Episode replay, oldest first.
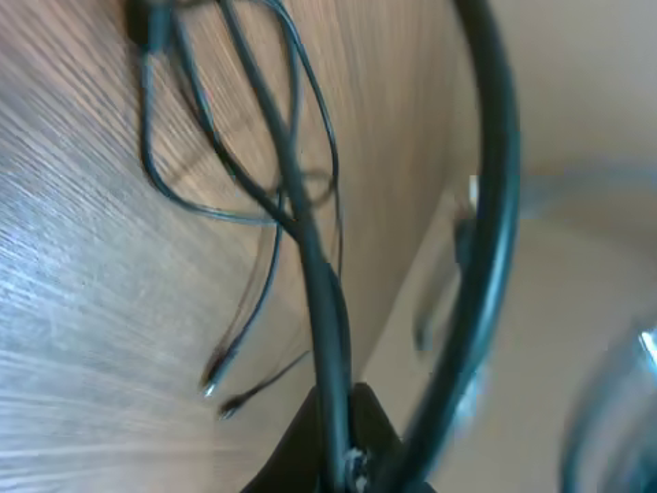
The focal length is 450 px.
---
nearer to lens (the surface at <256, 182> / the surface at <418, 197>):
The surface at <256, 182>
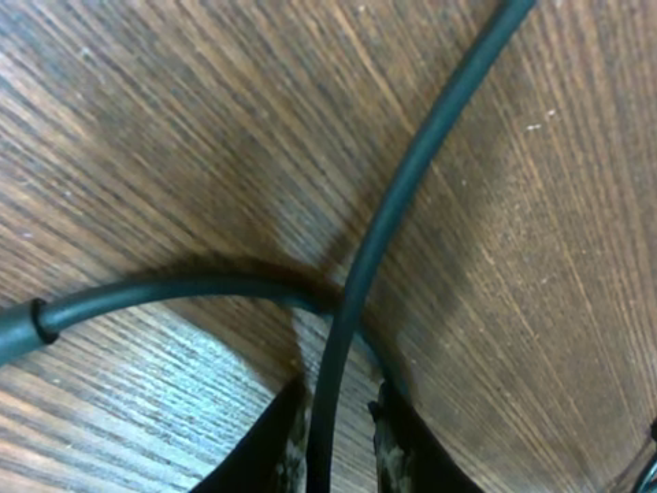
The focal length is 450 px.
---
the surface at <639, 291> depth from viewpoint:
10.8 cm
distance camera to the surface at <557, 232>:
9.0 cm
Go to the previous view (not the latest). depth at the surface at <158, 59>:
16.8 cm
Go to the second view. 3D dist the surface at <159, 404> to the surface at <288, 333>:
3.0 cm
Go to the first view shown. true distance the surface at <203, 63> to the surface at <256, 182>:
8.1 cm
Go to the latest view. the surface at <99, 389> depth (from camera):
8.3 cm
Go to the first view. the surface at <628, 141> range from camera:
56.3 cm
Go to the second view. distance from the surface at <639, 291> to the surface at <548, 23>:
7.6 cm
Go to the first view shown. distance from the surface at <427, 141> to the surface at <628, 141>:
26.2 cm
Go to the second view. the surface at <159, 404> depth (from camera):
8.9 cm
